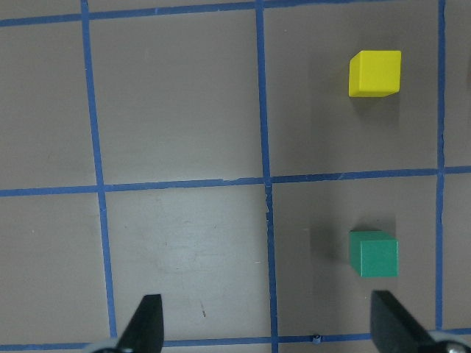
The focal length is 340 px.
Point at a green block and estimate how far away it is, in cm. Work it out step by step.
Location: (373, 249)
Opposite edges: (350, 254), (397, 254)
Size in pixels = 397 - 350 = 47 px
Actual size ≈ 6.0 cm
Distance = focal length · actual size / size in pixels = 340 · 6.0 / 47 = 43.4 cm
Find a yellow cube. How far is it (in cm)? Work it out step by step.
Location: (375, 69)
Opposite edges: (349, 73), (399, 73)
Size in pixels = 399 - 349 = 50 px
Actual size ≈ 6.1 cm
Distance = focal length · actual size / size in pixels = 340 · 6.1 / 50 = 41.5 cm
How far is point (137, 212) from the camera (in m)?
0.492
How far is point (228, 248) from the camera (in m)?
0.494
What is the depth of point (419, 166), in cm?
47.5
